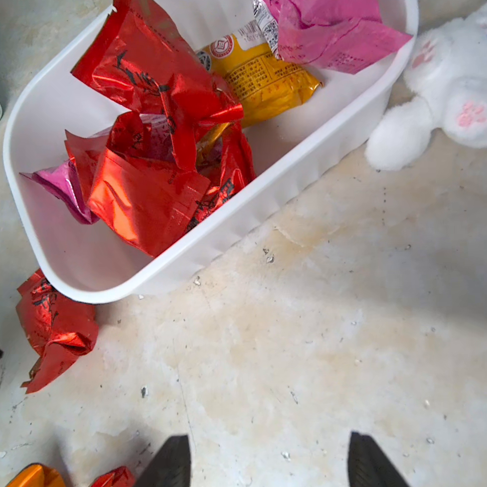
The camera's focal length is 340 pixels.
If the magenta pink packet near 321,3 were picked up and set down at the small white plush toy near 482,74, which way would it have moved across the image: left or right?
right

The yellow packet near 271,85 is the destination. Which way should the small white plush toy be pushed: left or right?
left

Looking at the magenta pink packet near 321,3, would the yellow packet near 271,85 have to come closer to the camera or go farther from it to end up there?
closer

